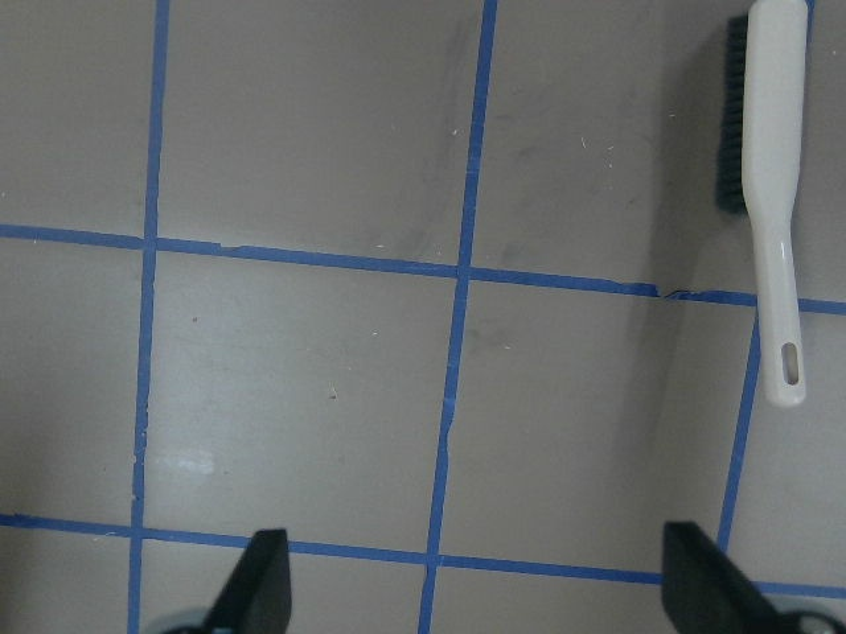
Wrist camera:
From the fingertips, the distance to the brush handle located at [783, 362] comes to 33.1 centimetres.
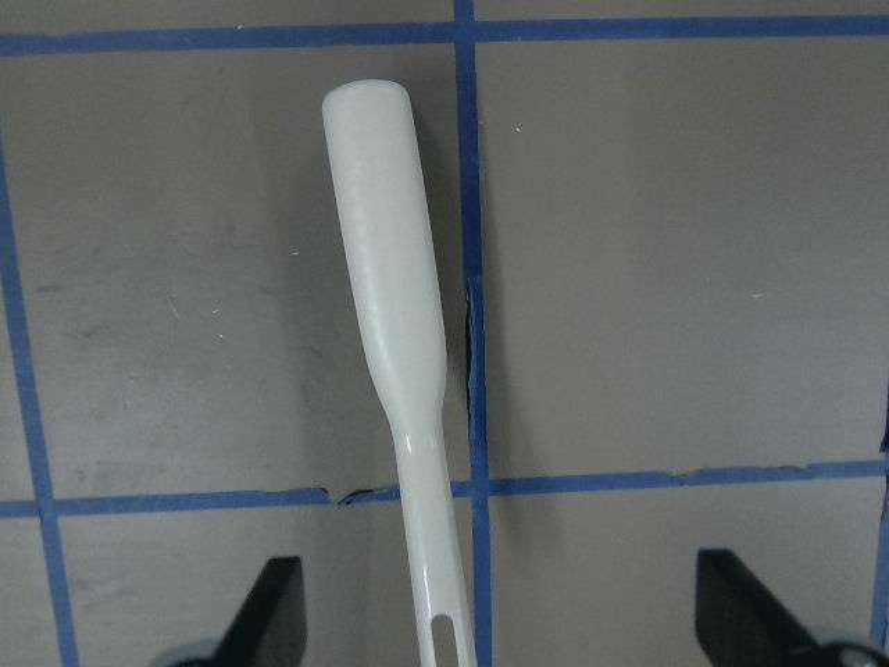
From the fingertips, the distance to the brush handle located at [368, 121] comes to 19.0 centimetres.
